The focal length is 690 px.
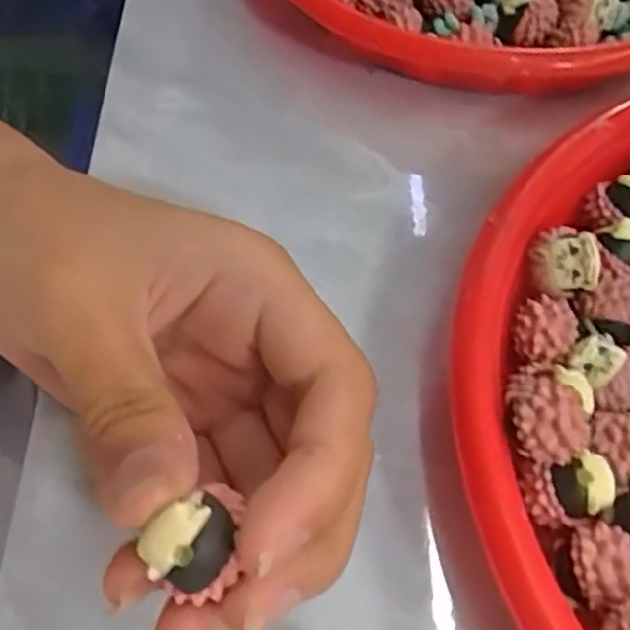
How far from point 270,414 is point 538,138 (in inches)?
5.90

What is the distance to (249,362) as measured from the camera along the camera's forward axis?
0.503 ft

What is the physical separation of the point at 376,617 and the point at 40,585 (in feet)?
0.28

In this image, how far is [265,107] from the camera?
253 mm

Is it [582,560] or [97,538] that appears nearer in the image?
[582,560]

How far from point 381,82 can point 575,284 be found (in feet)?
0.38

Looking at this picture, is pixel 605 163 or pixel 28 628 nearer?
pixel 28 628

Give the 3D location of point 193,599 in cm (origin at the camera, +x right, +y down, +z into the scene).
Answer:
(-2.1, 5.0, 12.0)

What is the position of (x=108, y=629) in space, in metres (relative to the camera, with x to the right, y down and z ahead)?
(-0.050, 0.076, 0.166)

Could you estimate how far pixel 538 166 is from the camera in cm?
19.8

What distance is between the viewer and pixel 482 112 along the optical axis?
0.25 m

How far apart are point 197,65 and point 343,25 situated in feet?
0.19

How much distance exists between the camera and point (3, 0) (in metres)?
0.97

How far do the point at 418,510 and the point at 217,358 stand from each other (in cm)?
6.9

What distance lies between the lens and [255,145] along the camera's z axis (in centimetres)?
24.6

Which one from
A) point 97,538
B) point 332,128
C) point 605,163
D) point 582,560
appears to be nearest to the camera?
point 582,560

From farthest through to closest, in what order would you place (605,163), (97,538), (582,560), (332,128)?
(332,128)
(605,163)
(97,538)
(582,560)

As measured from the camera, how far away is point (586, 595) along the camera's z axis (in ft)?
0.51

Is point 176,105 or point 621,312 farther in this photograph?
point 176,105

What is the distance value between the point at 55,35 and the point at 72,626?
984 mm

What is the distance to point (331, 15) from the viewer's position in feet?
0.81

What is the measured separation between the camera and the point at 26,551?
178 mm

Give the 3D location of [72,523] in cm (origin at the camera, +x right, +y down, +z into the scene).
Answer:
(-6.4, 5.5, 18.0)
